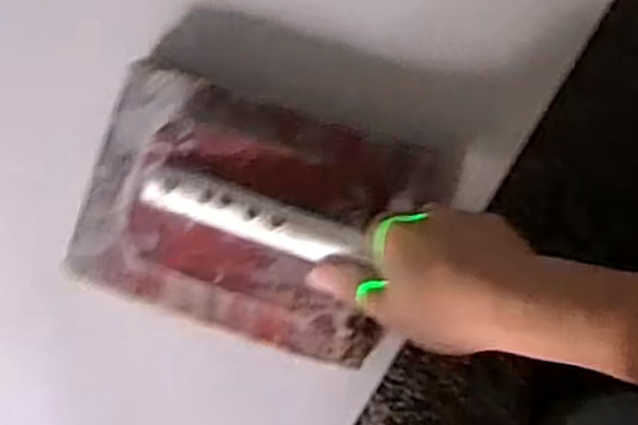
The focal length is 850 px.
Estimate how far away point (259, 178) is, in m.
0.53
